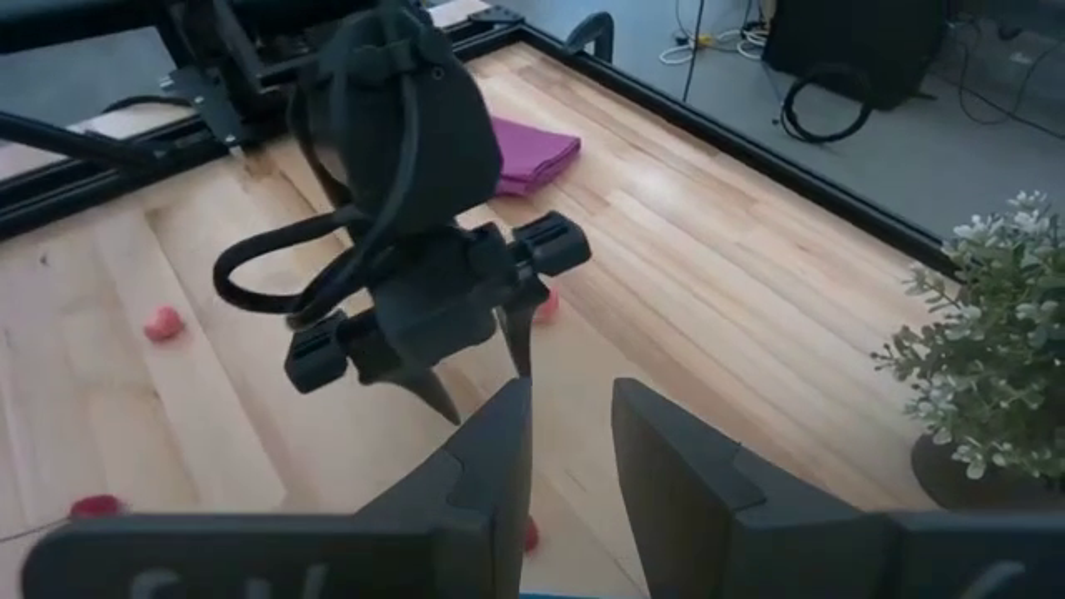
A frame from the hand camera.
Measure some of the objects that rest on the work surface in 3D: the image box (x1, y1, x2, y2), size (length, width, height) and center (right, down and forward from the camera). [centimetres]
small red object: [143, 306, 185, 343], [2.5, 1.9, 1.5], [-29.7, 2.3, 43.2] cm

